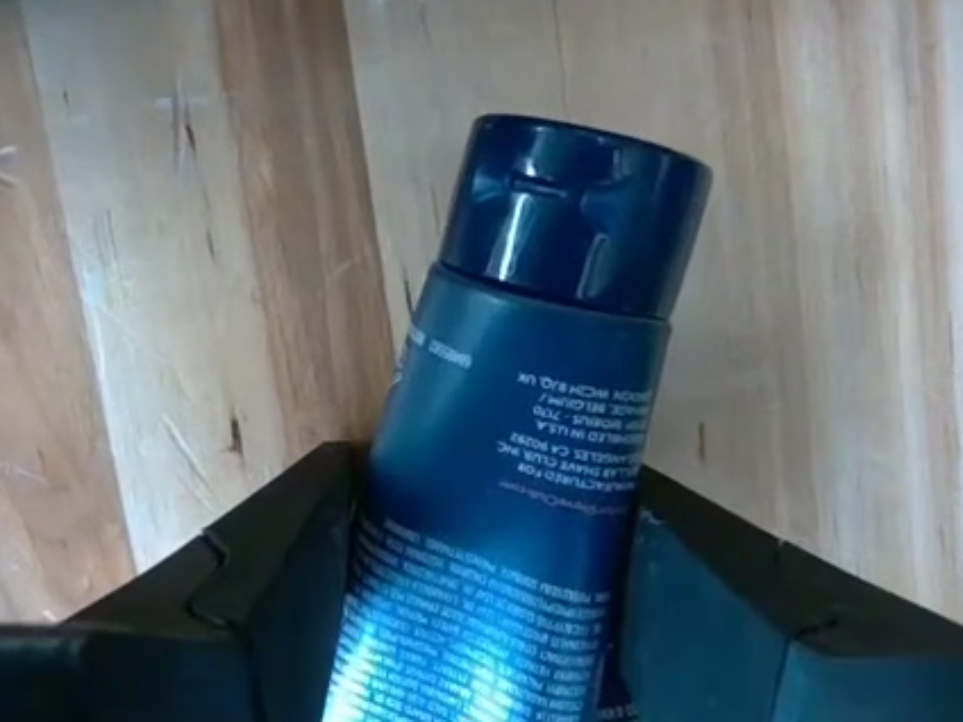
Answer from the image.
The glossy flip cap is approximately 1.8 centimeters in width.
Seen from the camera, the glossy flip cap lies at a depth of 7.7 centimeters.
